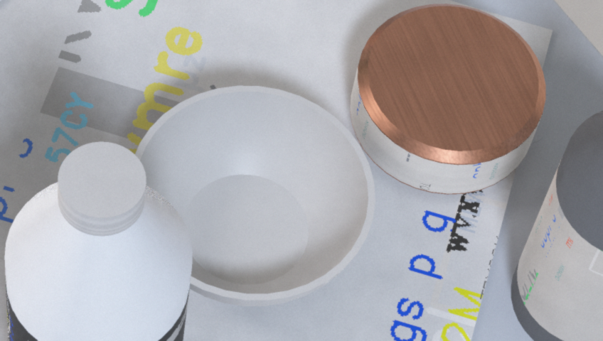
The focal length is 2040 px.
The estimated depth of the spot at pixel [254, 236] from the camera is 89 cm.
Given the bowl at [261, 192] and the bottle at [98, 256], the farther one from the lens is the bowl.
In camera coordinates, the spot at pixel [594, 308] has a depth of 84 cm.
The depth of the can at [446, 99] is 90 cm.
The distance from the camera to the spot at pixel [315, 171] is 90 cm.
The spot at pixel [194, 21] appears at a camera distance of 95 cm.
The distance between the lens and the spot at pixel [363, 141] is 91 cm.
In the real scene, the can at [446, 99] and the bowl at [261, 192] are separated by 9 cm, point to point.
